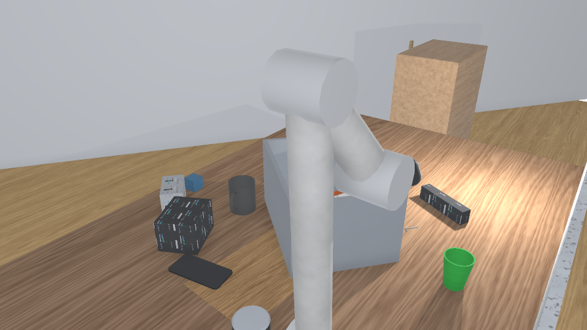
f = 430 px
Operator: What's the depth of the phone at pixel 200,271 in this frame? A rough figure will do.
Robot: Approximately 112 cm.
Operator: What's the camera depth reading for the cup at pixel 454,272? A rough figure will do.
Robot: Approximately 104 cm.
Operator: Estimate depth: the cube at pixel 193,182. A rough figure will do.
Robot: Approximately 148 cm.
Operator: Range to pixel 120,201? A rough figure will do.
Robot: Approximately 275 cm.
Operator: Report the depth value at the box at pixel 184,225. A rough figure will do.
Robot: Approximately 116 cm.
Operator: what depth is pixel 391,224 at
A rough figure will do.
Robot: Approximately 111 cm.
